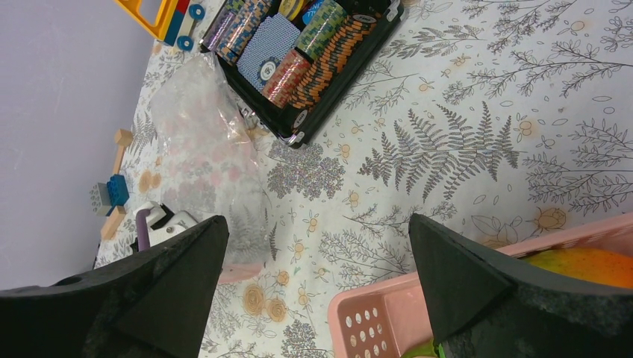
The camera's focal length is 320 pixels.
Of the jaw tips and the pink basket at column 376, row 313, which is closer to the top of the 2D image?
The jaw tips.
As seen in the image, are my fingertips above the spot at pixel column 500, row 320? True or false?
True.
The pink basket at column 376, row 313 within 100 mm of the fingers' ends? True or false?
False.
